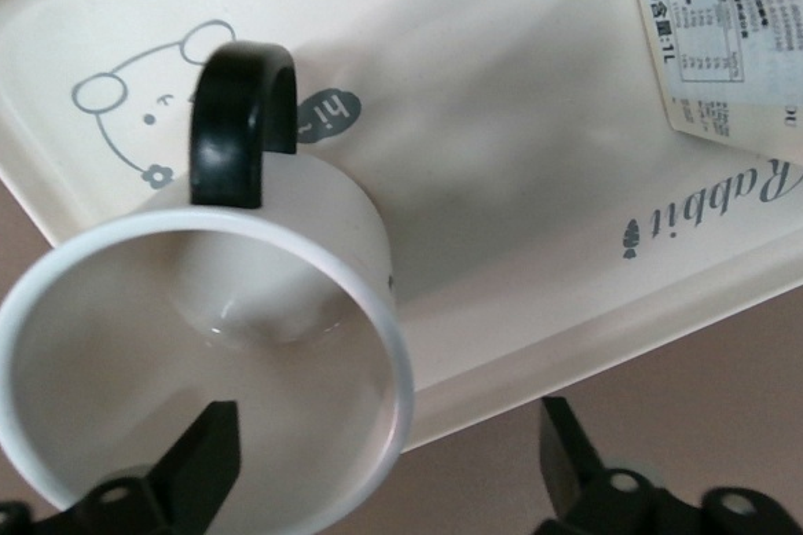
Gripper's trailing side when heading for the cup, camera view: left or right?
Right
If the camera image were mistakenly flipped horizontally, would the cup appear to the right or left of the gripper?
Right
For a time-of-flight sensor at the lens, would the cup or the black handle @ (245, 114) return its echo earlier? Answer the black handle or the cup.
The black handle
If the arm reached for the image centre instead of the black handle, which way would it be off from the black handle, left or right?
Right
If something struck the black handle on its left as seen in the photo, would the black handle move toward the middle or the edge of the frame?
The middle
